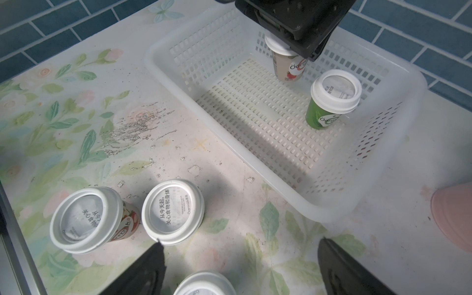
Operator: lateral/vertical alignment correction for the green yogurt cup at column 332, row 99
[A] left by 13.4 cm, down by 4.4 cm
[B] left by 13.4 cm, up by 4.4 cm
[C] right by 13.4 cm, down by 4.4 cm
[D] right by 13.4 cm, up by 4.4 cm
Robot: D
Operator: Measure how far the tan yogurt cup at column 288, row 66 sits above or below the gripper's centerline in the wrist view.
[A] down by 8.4 cm
[B] up by 8.4 cm
Robot: B
Operator: left or right of the gripper, the tan yogurt cup at column 288, row 66?
[A] right
[B] left
Robot: A
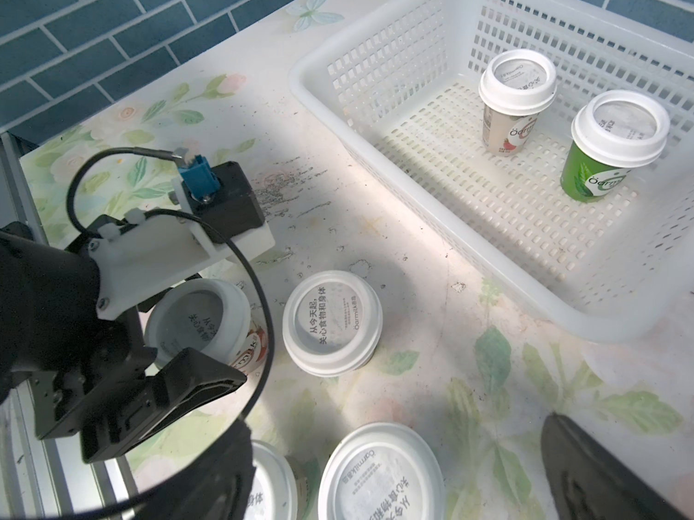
Operator: left or right of the gripper, the red-printed cup at column 203, row 320?
[A] right
[B] left
Robot: B
